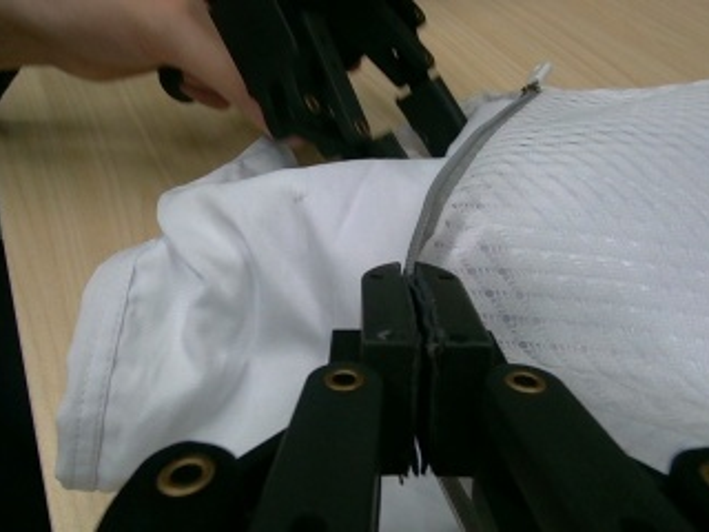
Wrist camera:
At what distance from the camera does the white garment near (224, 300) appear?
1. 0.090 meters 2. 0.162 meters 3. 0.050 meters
2. 0.162 meters
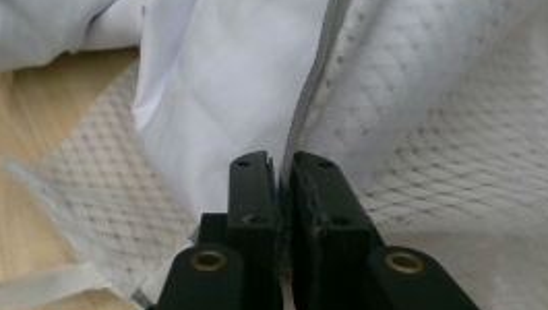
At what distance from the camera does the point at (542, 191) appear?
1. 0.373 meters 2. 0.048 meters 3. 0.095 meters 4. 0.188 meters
4. 0.188 meters
